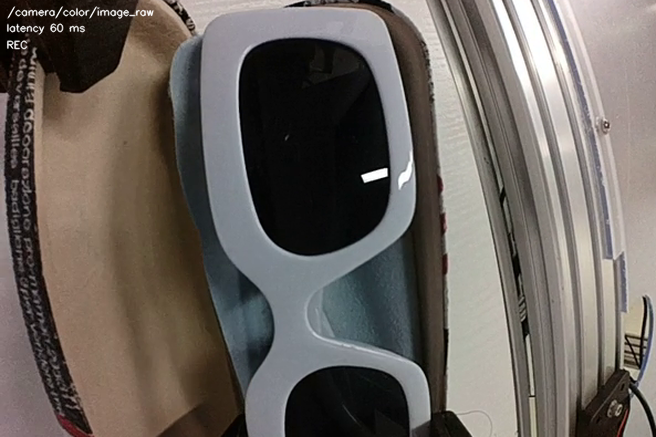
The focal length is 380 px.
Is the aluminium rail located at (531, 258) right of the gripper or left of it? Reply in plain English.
My answer: right.
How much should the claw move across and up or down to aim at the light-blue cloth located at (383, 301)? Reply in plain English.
The move is 0.9 centimeters to the right and 3.9 centimeters up.
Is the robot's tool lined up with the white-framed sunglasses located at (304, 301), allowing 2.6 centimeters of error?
No.
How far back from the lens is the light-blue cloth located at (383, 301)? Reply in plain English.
Somewhere near 8.4 centimeters.
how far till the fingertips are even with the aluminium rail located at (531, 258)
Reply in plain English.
About 9.5 centimeters, forward only.
